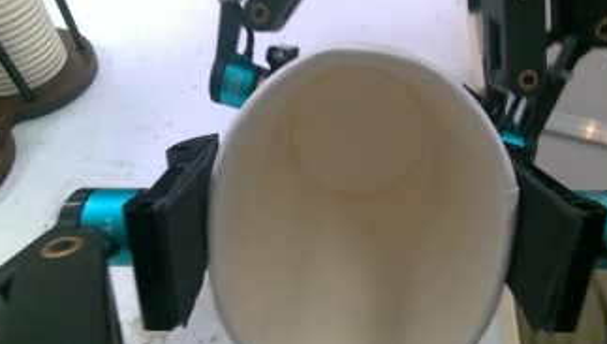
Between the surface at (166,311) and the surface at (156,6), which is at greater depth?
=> Looks like the surface at (156,6).
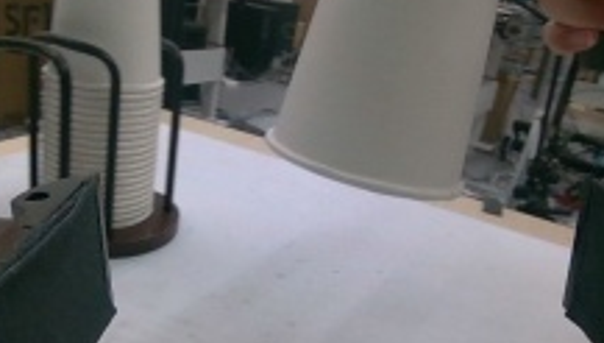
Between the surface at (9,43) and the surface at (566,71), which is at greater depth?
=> Looks like the surface at (566,71).
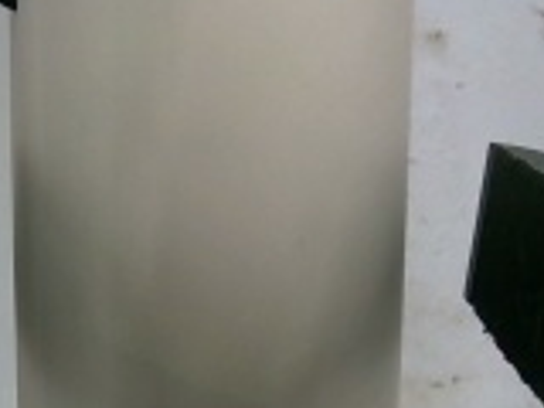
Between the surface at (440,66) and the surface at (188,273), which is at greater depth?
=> Looks like the surface at (440,66).
